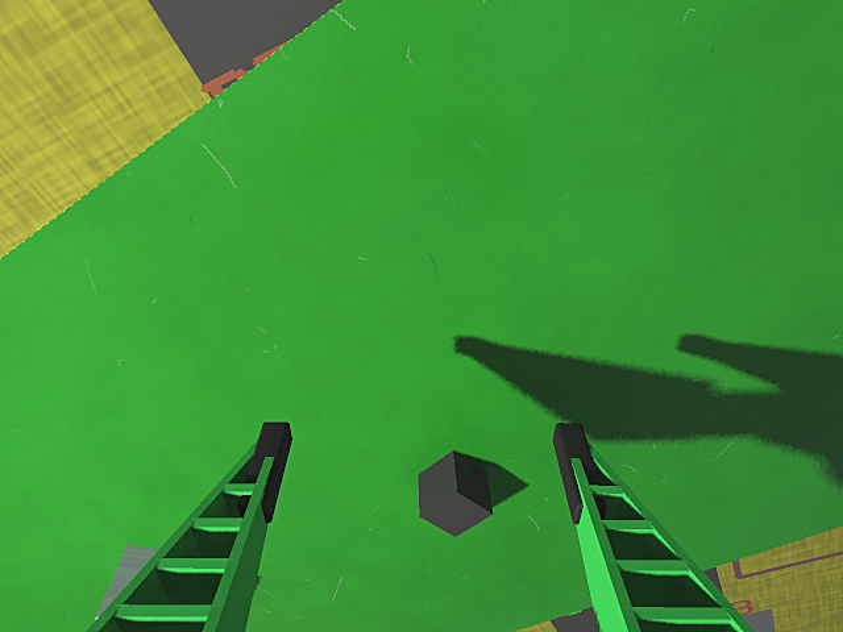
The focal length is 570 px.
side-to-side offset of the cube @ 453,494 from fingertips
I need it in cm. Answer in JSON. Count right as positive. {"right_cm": 1.2}
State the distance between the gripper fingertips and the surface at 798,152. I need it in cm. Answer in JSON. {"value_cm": 13.7}
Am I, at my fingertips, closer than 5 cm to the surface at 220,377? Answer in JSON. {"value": false}
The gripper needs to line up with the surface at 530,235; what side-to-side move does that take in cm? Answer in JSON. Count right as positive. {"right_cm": 3.4}
